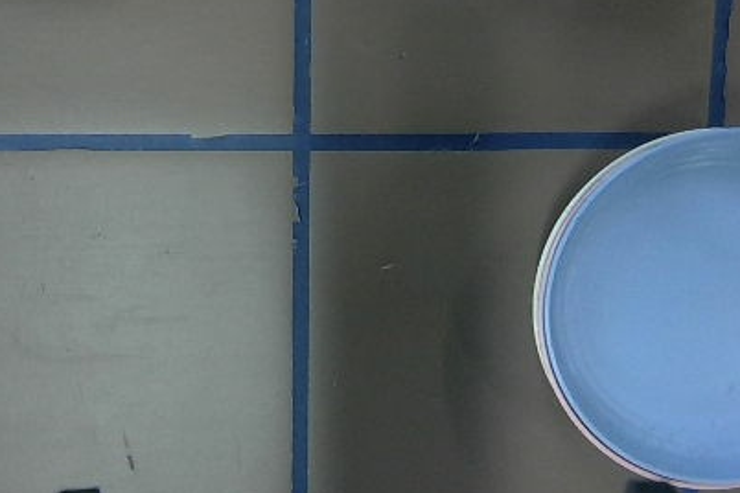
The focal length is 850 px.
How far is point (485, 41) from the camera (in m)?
0.49
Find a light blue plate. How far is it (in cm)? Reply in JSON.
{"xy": [705, 295], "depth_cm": 50.2}
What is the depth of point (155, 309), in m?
0.51
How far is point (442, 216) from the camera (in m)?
0.50
